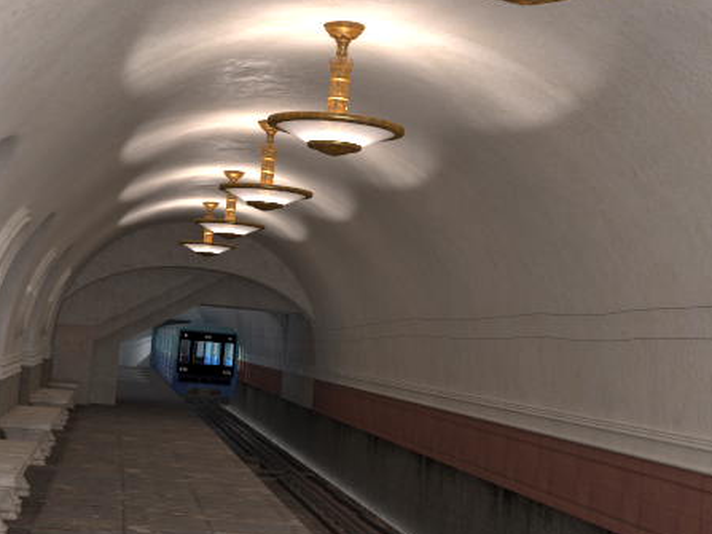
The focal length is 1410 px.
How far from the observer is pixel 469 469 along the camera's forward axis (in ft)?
55.5

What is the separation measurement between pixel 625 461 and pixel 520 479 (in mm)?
3035

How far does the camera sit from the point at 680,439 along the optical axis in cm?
1072

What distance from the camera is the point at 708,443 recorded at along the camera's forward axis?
1023 centimetres

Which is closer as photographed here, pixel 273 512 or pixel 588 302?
pixel 588 302

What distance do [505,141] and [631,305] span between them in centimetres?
175

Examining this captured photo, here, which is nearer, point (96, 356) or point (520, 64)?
point (520, 64)

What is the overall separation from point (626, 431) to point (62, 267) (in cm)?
1267

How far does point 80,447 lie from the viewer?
63.8 feet

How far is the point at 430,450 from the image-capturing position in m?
19.0

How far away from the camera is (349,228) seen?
20.7 meters

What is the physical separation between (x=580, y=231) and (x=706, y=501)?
2.76m

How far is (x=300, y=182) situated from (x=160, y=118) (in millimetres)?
6078

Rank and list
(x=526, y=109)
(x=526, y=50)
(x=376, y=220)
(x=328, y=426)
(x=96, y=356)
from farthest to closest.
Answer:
(x=96, y=356) > (x=328, y=426) > (x=376, y=220) > (x=526, y=109) > (x=526, y=50)

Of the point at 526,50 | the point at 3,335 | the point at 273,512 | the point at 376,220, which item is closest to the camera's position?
the point at 526,50

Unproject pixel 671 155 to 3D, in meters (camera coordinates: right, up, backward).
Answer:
(2.11, 0.74, -9.51)

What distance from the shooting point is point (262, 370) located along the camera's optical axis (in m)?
41.2

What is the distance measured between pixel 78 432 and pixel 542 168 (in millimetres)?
12281

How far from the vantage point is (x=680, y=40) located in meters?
8.15

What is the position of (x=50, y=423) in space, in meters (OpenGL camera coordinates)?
(-3.59, -1.83, -16.48)

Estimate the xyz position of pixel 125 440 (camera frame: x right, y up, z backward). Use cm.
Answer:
(-349, -263, -2123)

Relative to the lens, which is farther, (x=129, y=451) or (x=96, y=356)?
(x=96, y=356)

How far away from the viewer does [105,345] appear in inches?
1233
